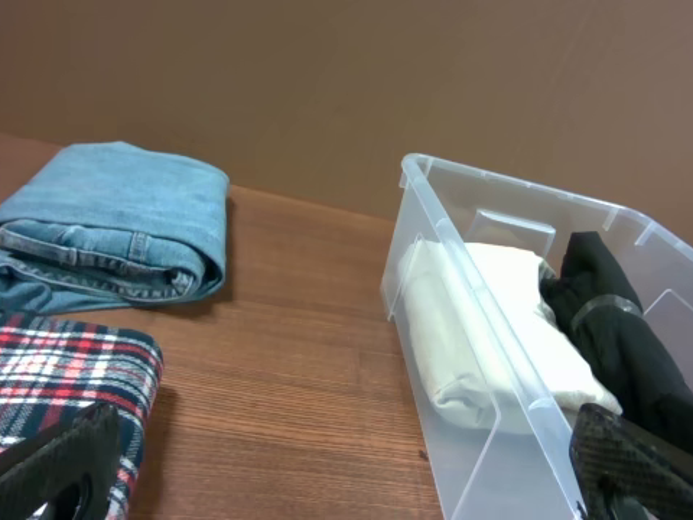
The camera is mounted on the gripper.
Compute the depth of the spot at pixel (x=365, y=293) in camera coordinates. Reply in plain English. Answer: In this image, the depth of the spot at pixel (x=365, y=293) is roughly 18.1 inches.
In this picture, how far from the camera is the spot at pixel (x=368, y=163)? Reply in plain English. Answer: The z-distance from the camera to the spot at pixel (x=368, y=163) is 23.0 inches.
What is the depth value of the spot at pixel (x=13, y=265)? Reply in plain English. Answer: The camera depth at the spot at pixel (x=13, y=265) is 12.8 inches.
Distance from the spot at pixel (x=368, y=163) to the spot at pixel (x=566, y=171)? Reply in plain English. Answer: The 3D distance between the spot at pixel (x=566, y=171) and the spot at pixel (x=368, y=163) comes to 10.1 inches.
Is the spot at pixel (x=669, y=400) nearer the camera than the spot at pixel (x=638, y=292) is? Write 1 for yes and 0 for no. Answer: 1
The spot at pixel (x=566, y=171) is how far from the camera? Reply in plain English. Answer: The spot at pixel (x=566, y=171) appears at a camera distance of 23.7 inches.
Where along the depth axis is the spot at pixel (x=117, y=490), counting from the camera? Reply in plain English. Answer: The camera sees the spot at pixel (x=117, y=490) at a depth of 7.8 inches.
